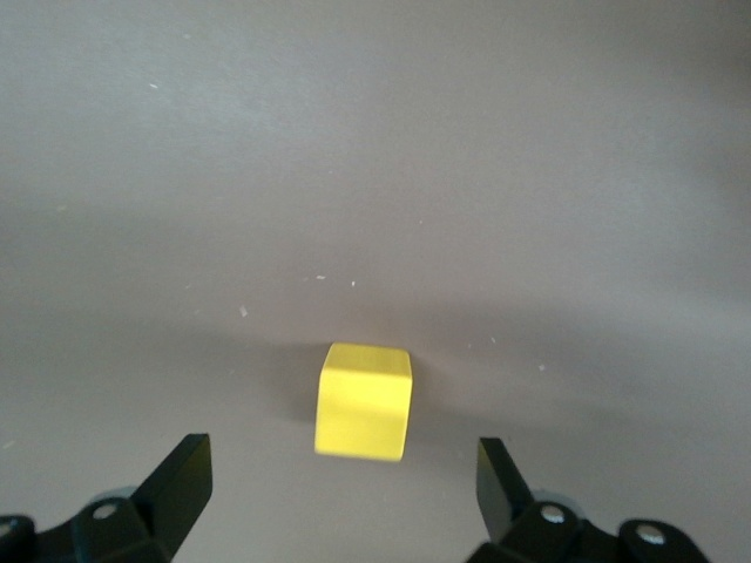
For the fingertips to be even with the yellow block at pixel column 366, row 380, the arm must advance 80 millimeters.
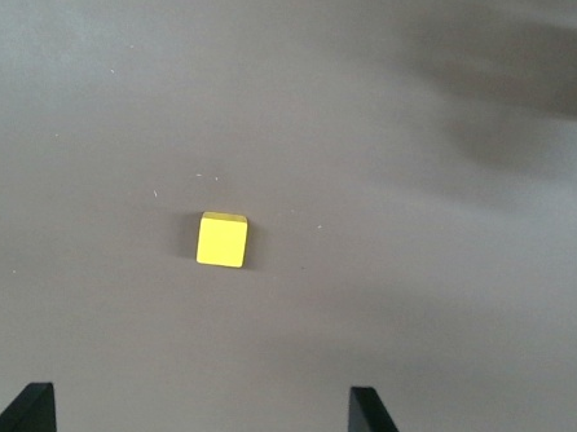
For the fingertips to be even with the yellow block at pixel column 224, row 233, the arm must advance 371 millimeters.
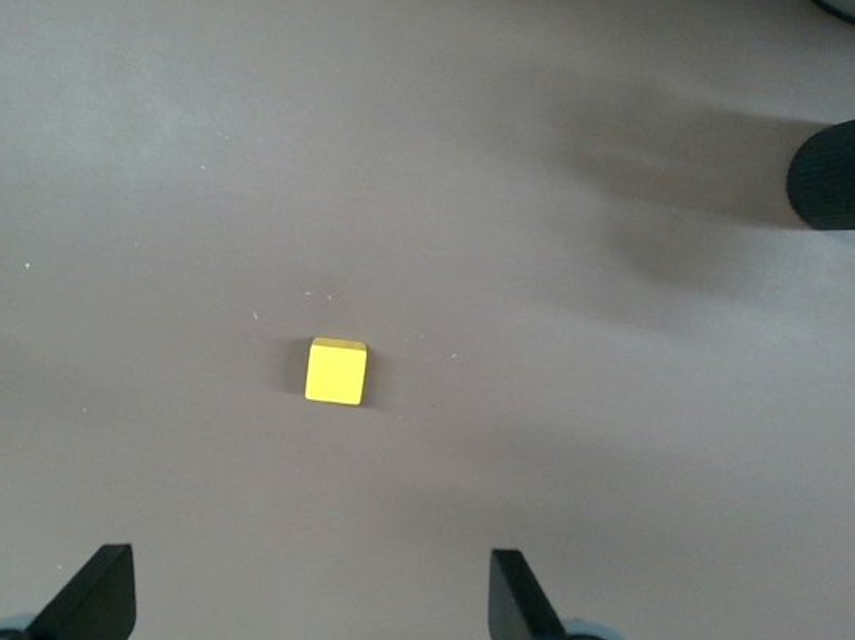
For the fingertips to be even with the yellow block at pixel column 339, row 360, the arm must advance 372 millimeters.
